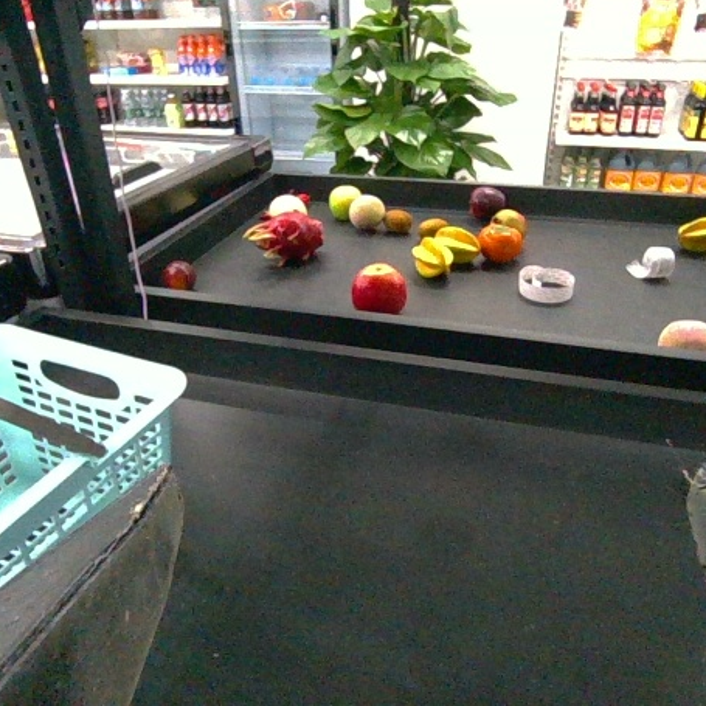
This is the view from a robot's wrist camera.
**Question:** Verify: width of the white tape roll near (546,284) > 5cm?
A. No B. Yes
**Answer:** B

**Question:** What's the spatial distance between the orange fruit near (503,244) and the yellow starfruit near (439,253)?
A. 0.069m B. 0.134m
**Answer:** B

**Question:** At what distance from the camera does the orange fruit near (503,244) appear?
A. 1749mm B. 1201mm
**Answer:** B

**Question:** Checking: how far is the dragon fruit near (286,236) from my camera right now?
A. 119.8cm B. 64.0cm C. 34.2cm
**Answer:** A

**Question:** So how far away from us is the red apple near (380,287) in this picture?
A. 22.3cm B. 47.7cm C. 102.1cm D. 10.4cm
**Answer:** C

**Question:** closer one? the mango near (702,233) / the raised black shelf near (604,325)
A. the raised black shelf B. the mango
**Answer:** A

